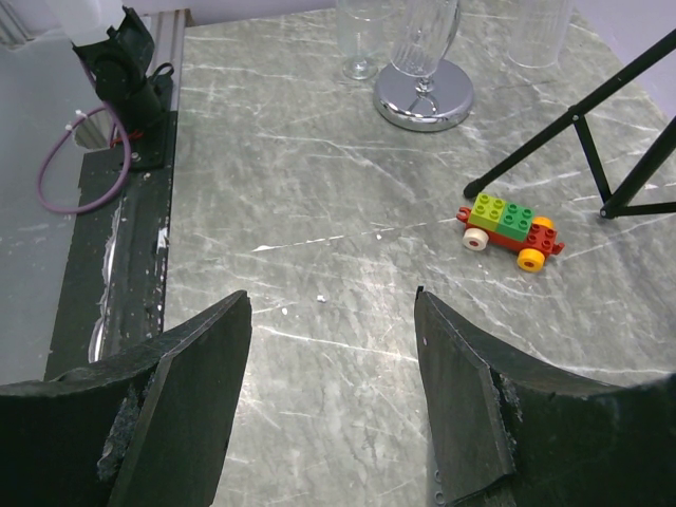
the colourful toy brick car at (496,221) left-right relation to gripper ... right
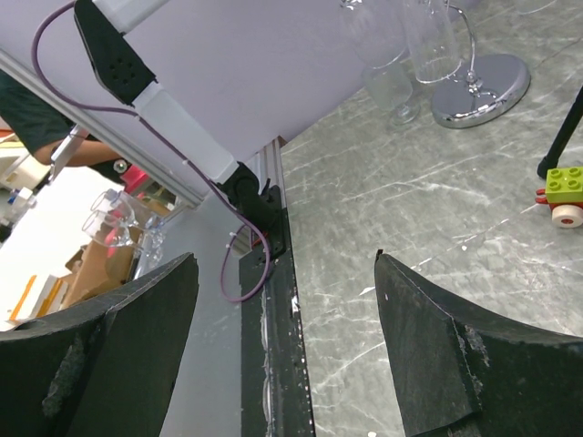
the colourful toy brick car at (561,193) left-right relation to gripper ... right
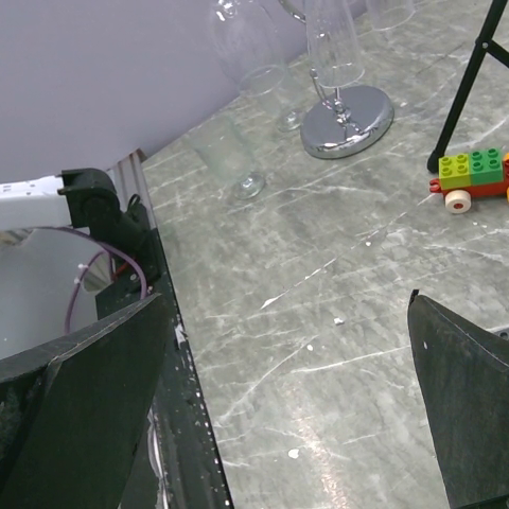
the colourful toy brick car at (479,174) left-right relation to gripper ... right
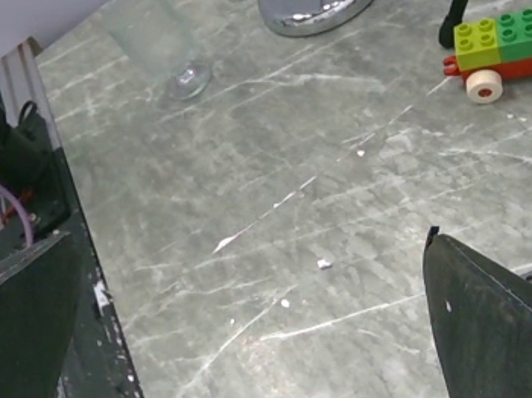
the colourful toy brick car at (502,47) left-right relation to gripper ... right
